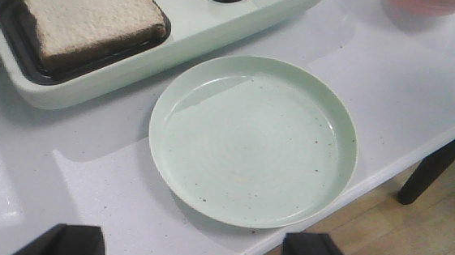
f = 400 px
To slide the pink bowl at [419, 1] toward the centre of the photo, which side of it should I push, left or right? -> Right
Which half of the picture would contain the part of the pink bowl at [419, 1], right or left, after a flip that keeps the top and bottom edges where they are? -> Left
